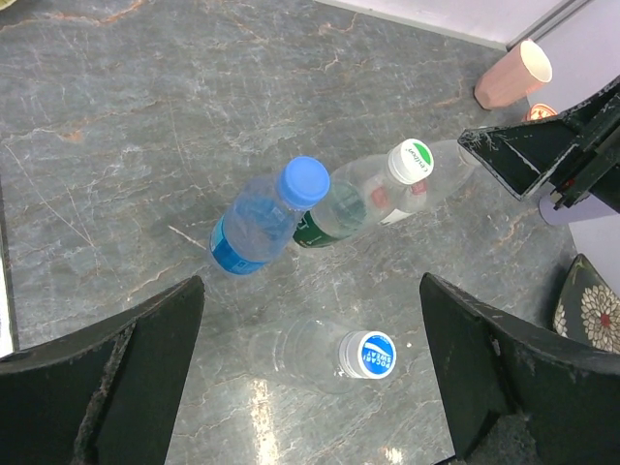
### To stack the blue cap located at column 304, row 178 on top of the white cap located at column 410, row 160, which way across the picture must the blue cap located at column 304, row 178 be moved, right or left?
right

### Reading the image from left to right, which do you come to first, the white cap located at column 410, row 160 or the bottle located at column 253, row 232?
the bottle

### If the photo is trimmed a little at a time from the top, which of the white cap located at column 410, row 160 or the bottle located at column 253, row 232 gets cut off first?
the white cap

